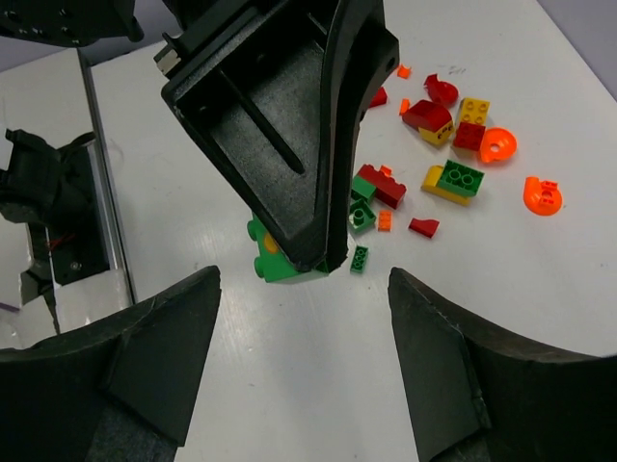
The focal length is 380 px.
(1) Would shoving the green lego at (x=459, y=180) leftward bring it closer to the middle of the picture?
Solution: Yes.
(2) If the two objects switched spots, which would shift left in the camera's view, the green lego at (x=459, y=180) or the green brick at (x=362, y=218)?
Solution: The green lego.
